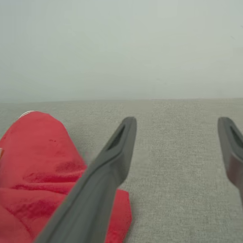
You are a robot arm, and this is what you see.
- the garment at pixel column 24, row 181 vs pixel column 208, row 1, which is further away
- That would be pixel column 208, row 1.
- pixel column 99, row 8 vs pixel column 102, row 179, which is further away
- That would be pixel column 99, row 8.
- pixel column 70, row 155 vs pixel column 92, row 205, which is further away
- That would be pixel column 70, row 155.
- pixel column 143, row 180 vs pixel column 56, row 17, which is further away
- That would be pixel column 56, row 17.
- need distance the garment at pixel column 24, row 181 to pixel column 99, row 8
- I get 0.457m.
- Kindly provide the distance between pixel column 56, row 17 and pixel column 143, row 180.
- Looks like 0.516m.
